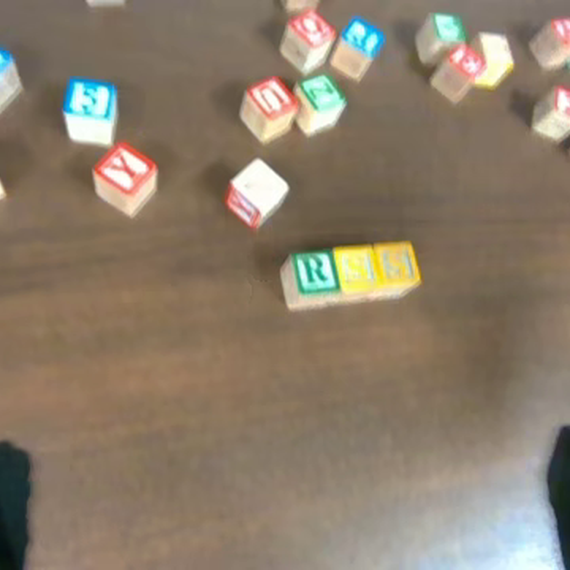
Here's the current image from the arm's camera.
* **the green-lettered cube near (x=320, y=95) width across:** 0.037 m.
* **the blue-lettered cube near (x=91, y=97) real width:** 0.034 m.
